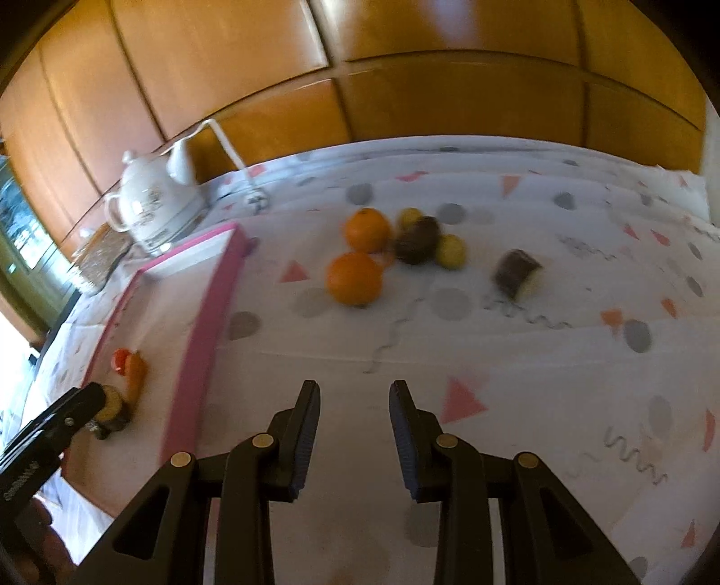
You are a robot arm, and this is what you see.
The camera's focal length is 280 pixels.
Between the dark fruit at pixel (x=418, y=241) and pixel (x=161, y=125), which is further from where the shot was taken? Pixel (x=161, y=125)
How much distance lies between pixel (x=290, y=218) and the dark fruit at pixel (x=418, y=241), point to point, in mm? Around 160 mm
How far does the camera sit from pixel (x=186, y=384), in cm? Around 15.7 cm
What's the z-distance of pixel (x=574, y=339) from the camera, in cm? Around 14.0 cm
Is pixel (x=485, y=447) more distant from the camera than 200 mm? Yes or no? No
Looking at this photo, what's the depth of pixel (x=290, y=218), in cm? Around 29.0 cm
